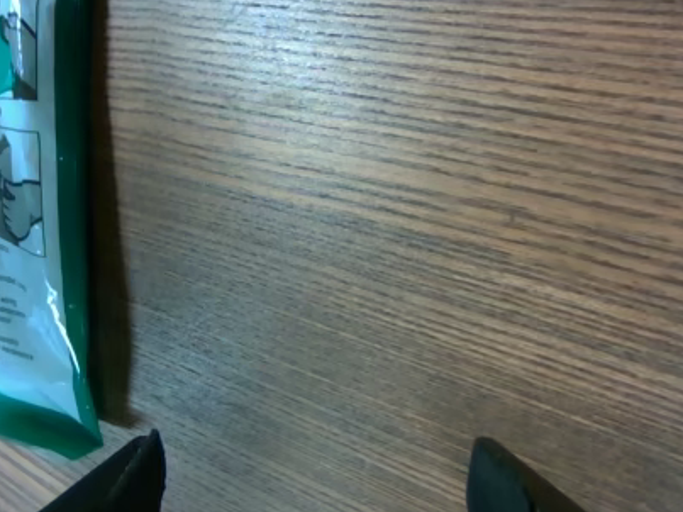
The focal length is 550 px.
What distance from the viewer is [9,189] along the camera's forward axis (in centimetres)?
17.4

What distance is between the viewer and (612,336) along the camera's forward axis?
12.0 cm

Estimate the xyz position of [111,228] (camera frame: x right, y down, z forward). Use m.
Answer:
(-0.076, -0.009, 0.177)

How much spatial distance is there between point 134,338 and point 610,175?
148 millimetres

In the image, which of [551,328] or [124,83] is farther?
[124,83]

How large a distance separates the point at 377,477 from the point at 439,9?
0.12m

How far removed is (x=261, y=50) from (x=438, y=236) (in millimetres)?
67

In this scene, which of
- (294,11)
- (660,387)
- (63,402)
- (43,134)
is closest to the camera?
(660,387)

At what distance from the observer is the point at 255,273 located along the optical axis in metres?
0.16

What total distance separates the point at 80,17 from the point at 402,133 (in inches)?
4.15

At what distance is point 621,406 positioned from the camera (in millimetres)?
122

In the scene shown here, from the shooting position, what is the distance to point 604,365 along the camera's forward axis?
122 mm

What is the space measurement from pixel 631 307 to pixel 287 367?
89 mm

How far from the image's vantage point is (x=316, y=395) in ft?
0.51

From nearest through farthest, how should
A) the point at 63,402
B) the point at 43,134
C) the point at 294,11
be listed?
the point at 294,11, the point at 43,134, the point at 63,402

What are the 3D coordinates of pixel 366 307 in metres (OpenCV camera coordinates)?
(0.006, 0.013, 0.143)

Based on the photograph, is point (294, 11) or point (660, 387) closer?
point (660, 387)

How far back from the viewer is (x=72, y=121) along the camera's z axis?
16.5 centimetres

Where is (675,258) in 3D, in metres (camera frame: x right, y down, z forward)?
(0.067, 0.001, 0.113)

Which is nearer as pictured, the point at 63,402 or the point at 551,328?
the point at 551,328

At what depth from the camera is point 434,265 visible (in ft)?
0.44

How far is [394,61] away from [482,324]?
0.07m

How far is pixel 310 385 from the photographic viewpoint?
0.508ft
